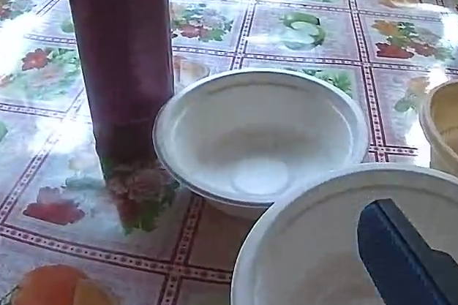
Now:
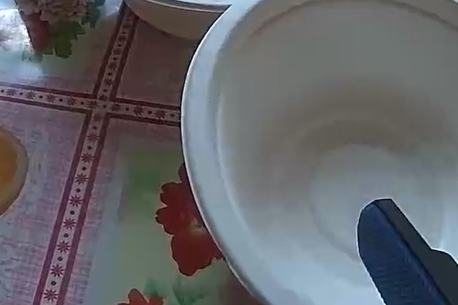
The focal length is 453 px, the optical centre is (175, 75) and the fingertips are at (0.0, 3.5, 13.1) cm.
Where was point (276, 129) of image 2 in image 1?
[304, 291]
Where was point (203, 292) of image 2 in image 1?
out of view
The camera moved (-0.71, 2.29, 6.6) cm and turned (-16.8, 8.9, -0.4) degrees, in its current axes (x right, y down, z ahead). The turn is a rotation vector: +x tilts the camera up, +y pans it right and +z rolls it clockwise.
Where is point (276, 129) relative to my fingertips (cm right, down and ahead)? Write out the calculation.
Same point in image 1: (304, 291)
Lens distortion: too large to triangulate
Depth: about 16.5 cm
Right of the camera = (x - centre x) * depth / focal length = (276 - 175) * 16.5 / 453 = 3.7 cm
Down from the camera = (y - centre y) * depth / focal length = (129 - 75) * 16.5 / 453 = 2.0 cm
From the fingertips = (right, down, depth) - fingertips = (3.7, 2.0, 16.5) - (0.0, 3.5, 13.1) = (3.7, -1.5, 3.4) cm
Between the fingers? no
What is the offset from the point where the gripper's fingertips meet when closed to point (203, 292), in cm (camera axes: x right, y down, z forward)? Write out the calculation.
Same point in image 1: out of view, so can't triangulate
Depth: about 13.8 cm
Right of the camera: about 0.9 cm
Down from the camera: about 7.2 cm
From the fingertips = (right, down, depth) - fingertips = (0.9, 7.2, 13.8) - (0.0, 3.5, 13.1) = (0.9, 3.7, 0.7) cm
Between the fingers? no
